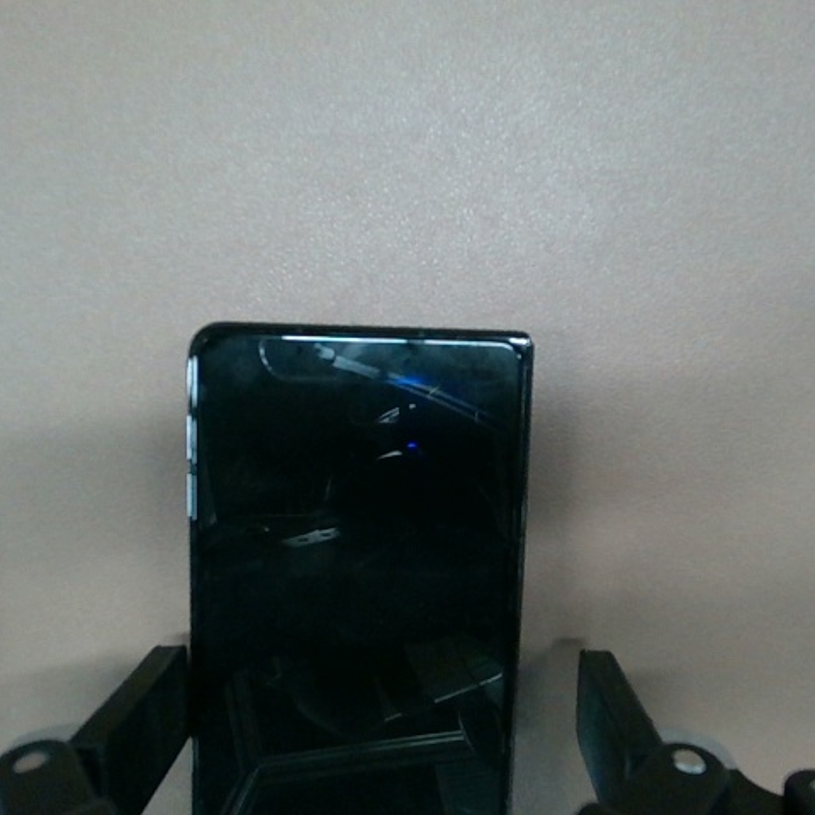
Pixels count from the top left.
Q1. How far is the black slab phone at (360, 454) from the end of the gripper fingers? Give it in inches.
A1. 2.5 inches

